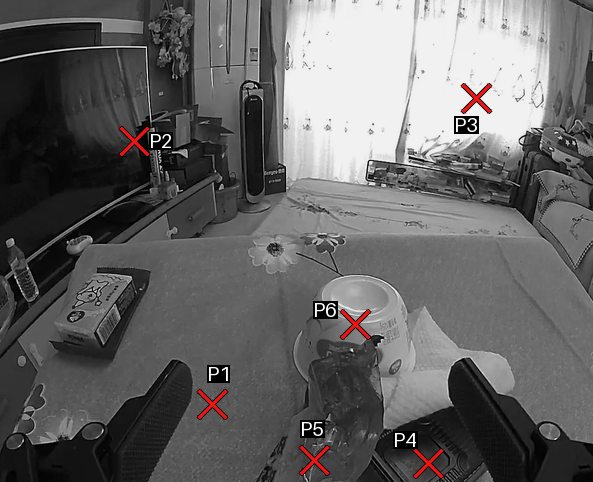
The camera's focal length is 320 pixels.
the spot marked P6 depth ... 19.0 centimeters
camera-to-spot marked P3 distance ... 222.3 centimeters
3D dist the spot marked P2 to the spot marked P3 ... 261.5 centimeters
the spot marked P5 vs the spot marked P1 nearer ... The spot marked P5
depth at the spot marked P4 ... 14.7 centimeters
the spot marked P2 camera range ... 161.4 centimeters
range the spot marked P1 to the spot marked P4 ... 14.9 centimeters
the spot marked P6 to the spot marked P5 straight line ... 9.6 centimeters
